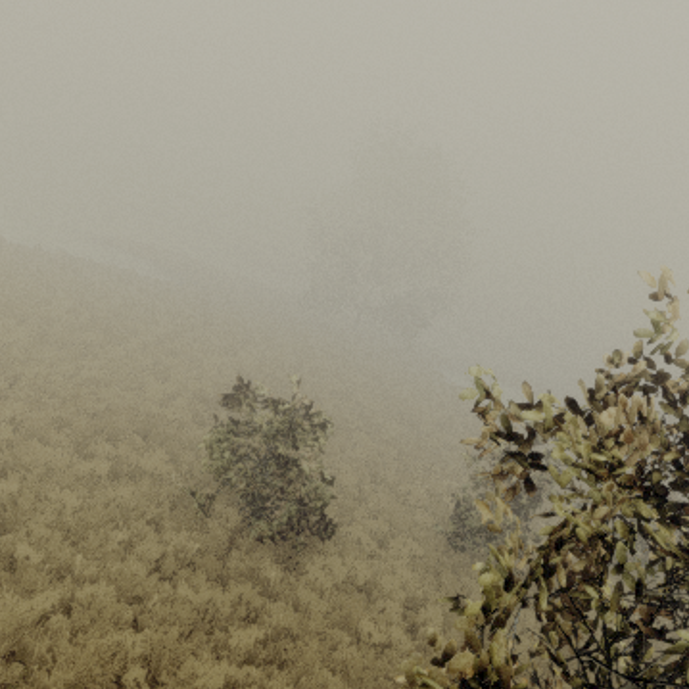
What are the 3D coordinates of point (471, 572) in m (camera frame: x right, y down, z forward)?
(3.00, 5.10, 14.91)

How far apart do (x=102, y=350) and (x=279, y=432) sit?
10.4m

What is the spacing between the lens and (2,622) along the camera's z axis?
845 cm

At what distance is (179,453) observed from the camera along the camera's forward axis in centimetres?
1577

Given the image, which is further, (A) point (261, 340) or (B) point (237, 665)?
(A) point (261, 340)

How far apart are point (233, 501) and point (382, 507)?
427cm

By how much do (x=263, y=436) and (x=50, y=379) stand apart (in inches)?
271

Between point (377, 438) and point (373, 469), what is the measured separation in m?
4.44

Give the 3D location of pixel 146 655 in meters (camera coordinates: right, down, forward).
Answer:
(-2.54, 4.01, 9.35)

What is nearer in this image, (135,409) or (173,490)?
(173,490)

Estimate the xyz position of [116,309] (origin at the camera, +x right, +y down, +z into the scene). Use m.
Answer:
(-9.79, -1.72, 28.20)

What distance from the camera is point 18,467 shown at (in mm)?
12630

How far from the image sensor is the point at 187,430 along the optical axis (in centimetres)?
1792

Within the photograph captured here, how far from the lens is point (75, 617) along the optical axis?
9.15m

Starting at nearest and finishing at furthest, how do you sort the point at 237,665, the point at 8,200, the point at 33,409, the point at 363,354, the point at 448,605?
the point at 237,665 → the point at 448,605 → the point at 33,409 → the point at 363,354 → the point at 8,200

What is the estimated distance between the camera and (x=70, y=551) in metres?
10.7

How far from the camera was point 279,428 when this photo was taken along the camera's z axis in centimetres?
1315

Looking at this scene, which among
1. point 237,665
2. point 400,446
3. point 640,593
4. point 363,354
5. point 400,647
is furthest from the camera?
point 363,354

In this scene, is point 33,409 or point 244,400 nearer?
point 244,400

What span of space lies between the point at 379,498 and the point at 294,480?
5.79m

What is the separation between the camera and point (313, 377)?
30.5 m
